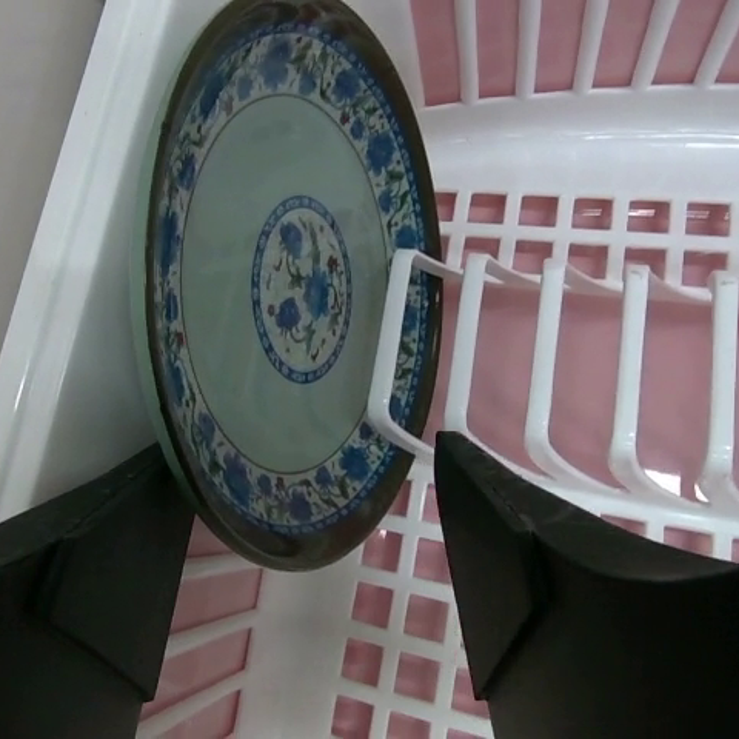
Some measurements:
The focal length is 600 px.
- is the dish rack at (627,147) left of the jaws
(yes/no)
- no
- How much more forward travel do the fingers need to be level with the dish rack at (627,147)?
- Approximately 129 millimeters.
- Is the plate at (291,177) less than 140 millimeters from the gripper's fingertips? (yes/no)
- yes
